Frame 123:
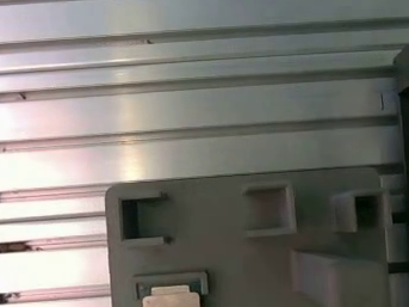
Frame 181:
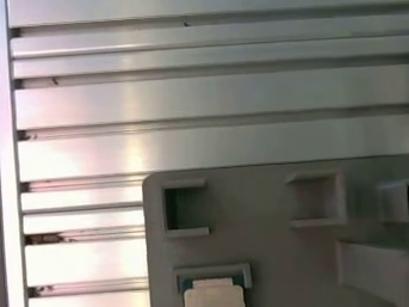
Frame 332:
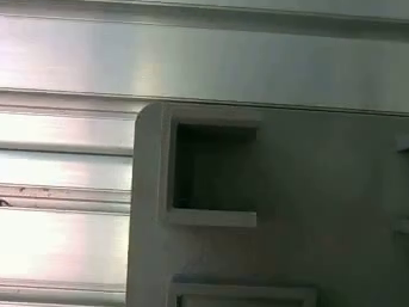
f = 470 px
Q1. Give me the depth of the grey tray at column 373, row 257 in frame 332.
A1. It's 189 millimetres away.

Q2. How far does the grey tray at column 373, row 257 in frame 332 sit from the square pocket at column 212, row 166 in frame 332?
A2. I'd say 76 millimetres.

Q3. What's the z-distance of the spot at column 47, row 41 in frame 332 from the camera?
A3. That's 205 millimetres.

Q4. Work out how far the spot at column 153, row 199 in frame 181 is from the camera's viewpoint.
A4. It's roughly 353 millimetres from the lens.

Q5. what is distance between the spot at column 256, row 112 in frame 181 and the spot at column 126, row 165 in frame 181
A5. 107 millimetres

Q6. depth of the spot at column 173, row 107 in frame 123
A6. 385 millimetres from the camera.

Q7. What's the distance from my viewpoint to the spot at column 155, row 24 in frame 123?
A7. It's roughly 395 millimetres from the lens.

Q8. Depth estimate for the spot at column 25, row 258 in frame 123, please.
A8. The camera is 368 millimetres from the spot at column 25, row 258 in frame 123.

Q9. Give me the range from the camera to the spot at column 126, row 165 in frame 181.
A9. Looks like 362 millimetres.

